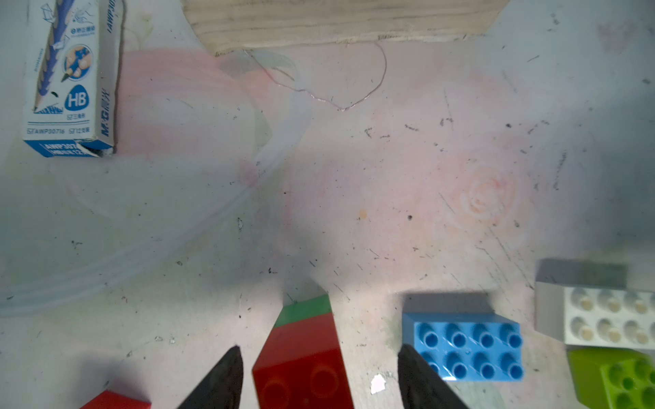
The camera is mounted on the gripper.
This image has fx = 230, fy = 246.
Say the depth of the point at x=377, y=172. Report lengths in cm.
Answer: 15.8cm
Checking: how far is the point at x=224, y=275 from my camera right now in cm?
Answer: 15.4cm
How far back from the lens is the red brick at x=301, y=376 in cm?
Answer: 7.7cm
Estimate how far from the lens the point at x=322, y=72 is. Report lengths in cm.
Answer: 16.2cm
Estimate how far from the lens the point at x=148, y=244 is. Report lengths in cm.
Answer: 15.5cm
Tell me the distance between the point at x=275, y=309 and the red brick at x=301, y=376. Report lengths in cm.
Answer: 8.0cm
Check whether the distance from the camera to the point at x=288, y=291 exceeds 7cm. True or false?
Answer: true
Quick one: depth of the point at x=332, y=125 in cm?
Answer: 16.0cm
